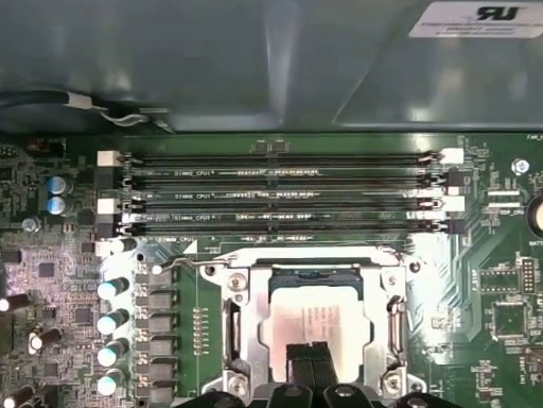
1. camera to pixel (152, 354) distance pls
Depth: 0.187 m.
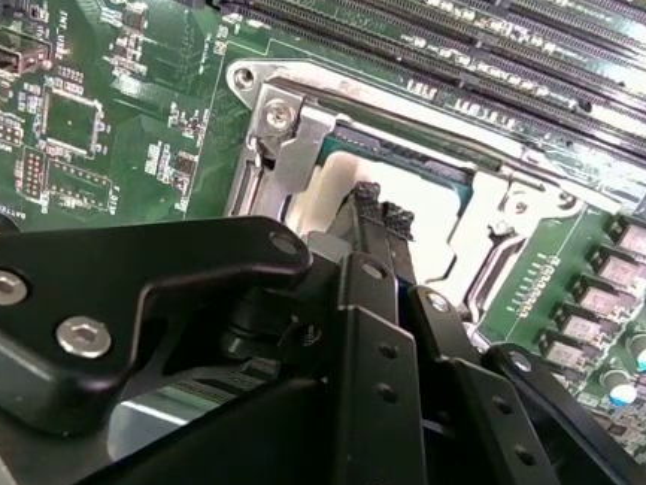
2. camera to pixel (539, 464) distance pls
Depth: 0.081 m.
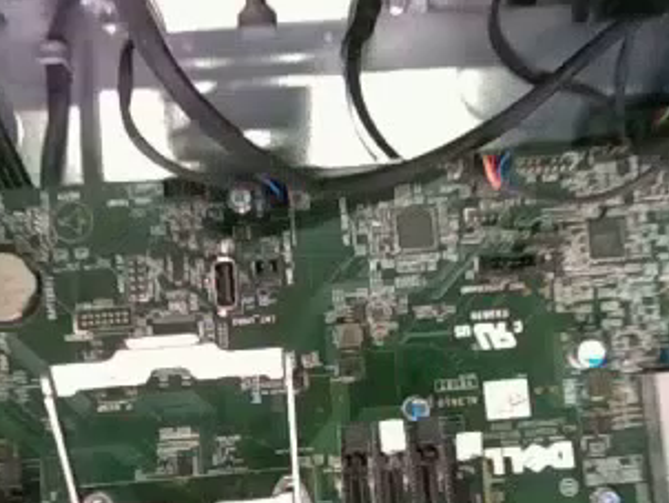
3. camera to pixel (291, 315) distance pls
Depth: 0.252 m.
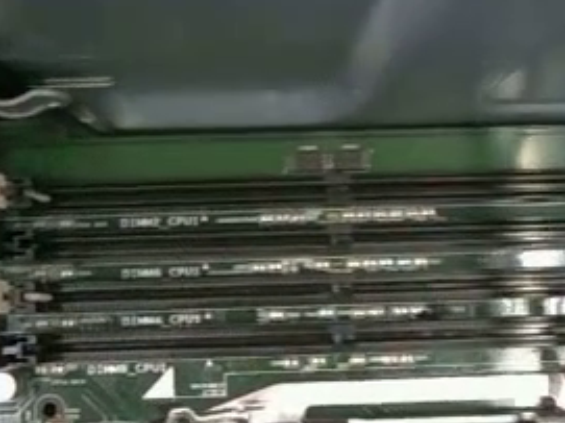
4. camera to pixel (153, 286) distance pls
Depth: 0.170 m.
